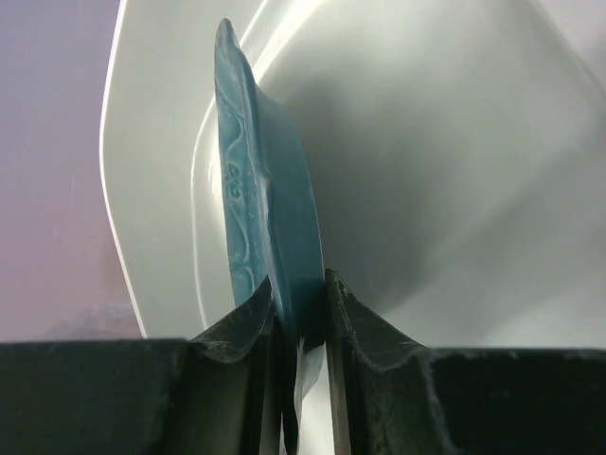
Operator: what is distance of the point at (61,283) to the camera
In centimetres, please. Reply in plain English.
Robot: Looks like 43.4 centimeters.
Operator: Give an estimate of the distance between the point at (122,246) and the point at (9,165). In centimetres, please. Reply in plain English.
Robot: Somewhere around 11.4 centimeters.
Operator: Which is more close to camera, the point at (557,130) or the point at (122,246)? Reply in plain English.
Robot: That's the point at (557,130).
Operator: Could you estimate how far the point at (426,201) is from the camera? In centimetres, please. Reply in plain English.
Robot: That's 16.5 centimeters.
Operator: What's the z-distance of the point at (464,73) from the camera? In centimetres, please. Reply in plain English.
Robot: About 14.3 centimeters.
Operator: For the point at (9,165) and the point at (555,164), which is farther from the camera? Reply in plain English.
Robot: The point at (9,165) is further.
